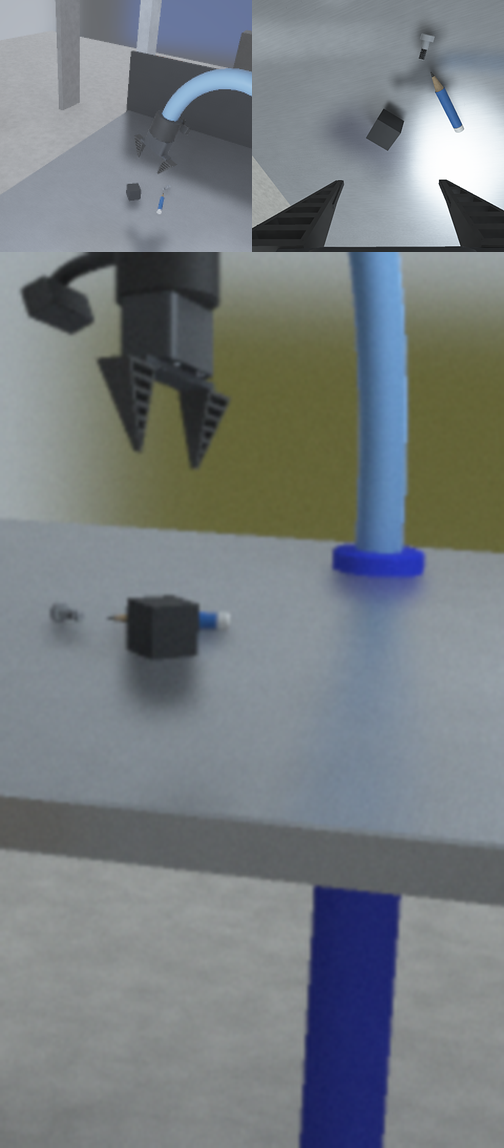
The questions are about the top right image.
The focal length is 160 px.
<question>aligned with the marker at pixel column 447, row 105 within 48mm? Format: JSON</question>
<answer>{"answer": false}</answer>
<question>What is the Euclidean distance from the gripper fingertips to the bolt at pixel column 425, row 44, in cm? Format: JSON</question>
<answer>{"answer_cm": 15.2}</answer>
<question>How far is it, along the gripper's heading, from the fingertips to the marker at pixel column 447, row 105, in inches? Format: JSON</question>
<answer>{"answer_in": 3.9}</answer>
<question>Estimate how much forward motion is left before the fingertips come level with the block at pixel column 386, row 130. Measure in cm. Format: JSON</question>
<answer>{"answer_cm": 9.6}</answer>
